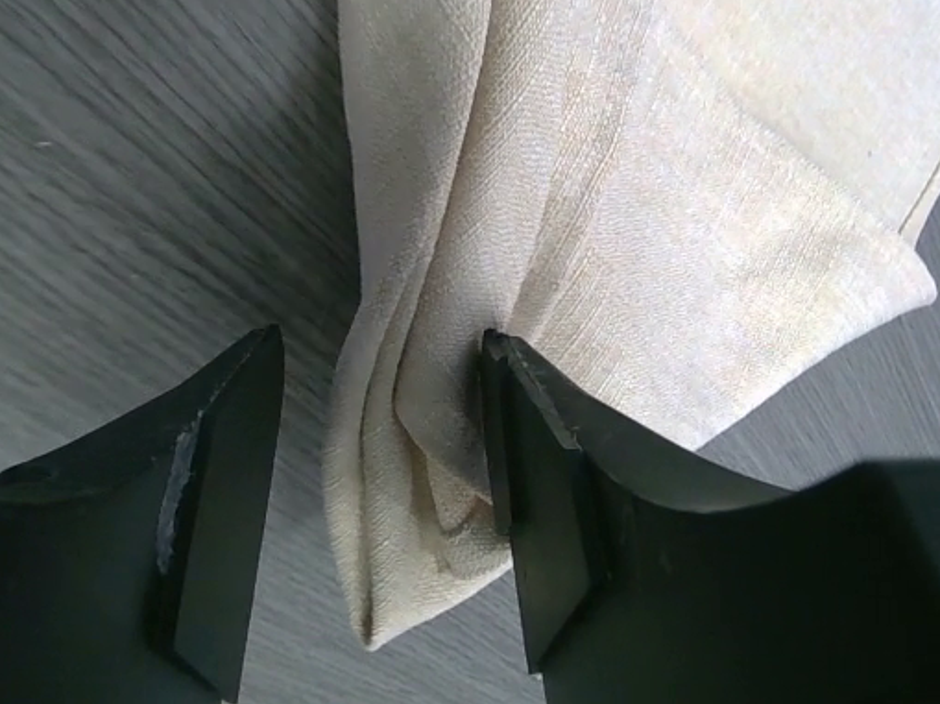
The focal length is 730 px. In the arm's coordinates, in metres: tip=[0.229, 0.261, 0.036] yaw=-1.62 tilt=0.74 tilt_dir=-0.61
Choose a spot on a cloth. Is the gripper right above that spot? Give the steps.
Cloth: pixel (663, 71)
Where the gripper would land: (384, 356)
Error right in the picture ≈ 0.086 m
Error up in the picture ≈ 0.058 m
Picture right, in the arm's axes = (cos(yaw), sin(yaw)) = (cos(-1.62), sin(-1.62)) = (-0.049, -0.999)
Picture up, in the arm's axes = (-sin(yaw), cos(yaw)) = (0.999, -0.049)
Move = error right * picture right + error up * picture up = 0.086 * (-0.049, -0.999) + 0.058 * (0.999, -0.049) = (0.054, -0.089) m
Target = tip + move = (0.229, 0.261) + (0.054, -0.089) = (0.283, 0.172) m
Length of the move = sqrt(0.054^2 + (-0.089)^2) = 0.104 m
Lined up (within 0.02 m)? 0.104 >= 0.02, so no
